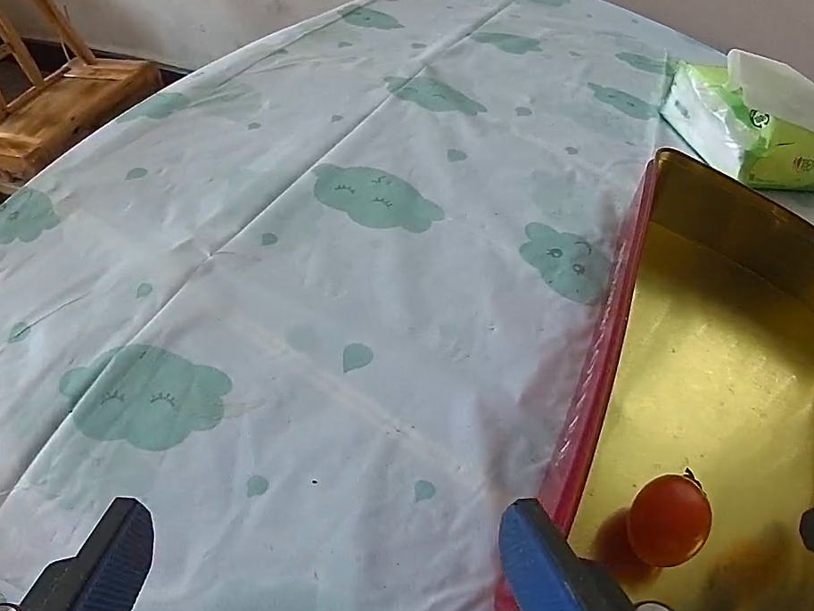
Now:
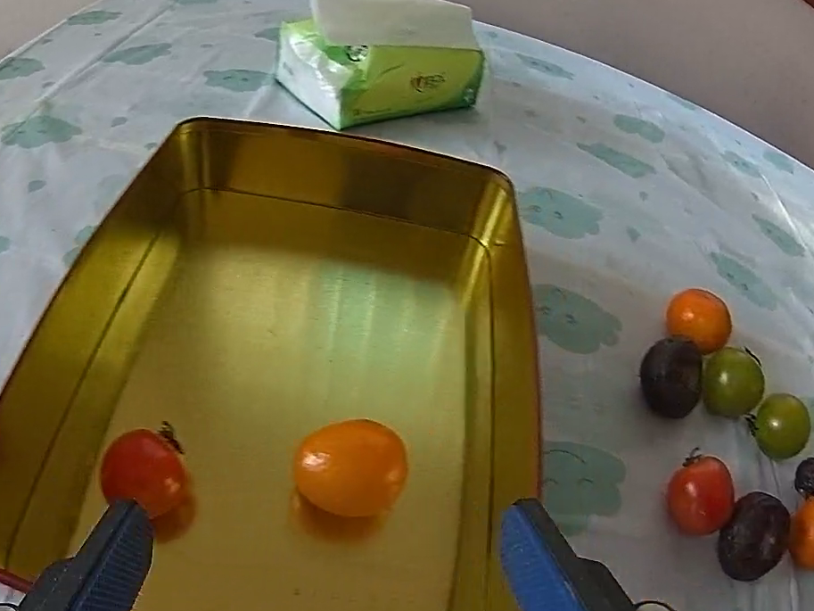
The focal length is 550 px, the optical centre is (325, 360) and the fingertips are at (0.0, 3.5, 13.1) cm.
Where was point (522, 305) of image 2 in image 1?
out of view
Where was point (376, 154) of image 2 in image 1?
[805, 236]
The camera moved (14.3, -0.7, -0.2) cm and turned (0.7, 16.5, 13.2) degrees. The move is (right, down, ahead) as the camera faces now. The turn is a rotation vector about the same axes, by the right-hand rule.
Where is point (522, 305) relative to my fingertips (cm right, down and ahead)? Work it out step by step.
Same point in image 1: out of view, so can't triangulate
Estimated depth ≈ 20.9 cm
Right of the camera ≈ 7.8 cm
Down from the camera ≈ -2.2 cm
Offset = (right, down, depth) - fingertips = (7.8, -2.2, 20.9) - (0.0, 3.5, 13.1) = (7.8, -5.7, 7.8) cm
Between the fingers? no
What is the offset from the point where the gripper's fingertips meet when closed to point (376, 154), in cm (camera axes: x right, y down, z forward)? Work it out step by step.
Same point in image 1: (805, 236)
Lens distortion: too large to triangulate
Estimated depth ≈ 26.4 cm
Right of the camera ≈ 2.6 cm
Down from the camera ≈ -10.4 cm
Offset = (right, down, depth) - fingertips = (2.6, -10.4, 26.4) - (0.0, 3.5, 13.1) = (2.6, -13.9, 13.3) cm
Between the fingers? no
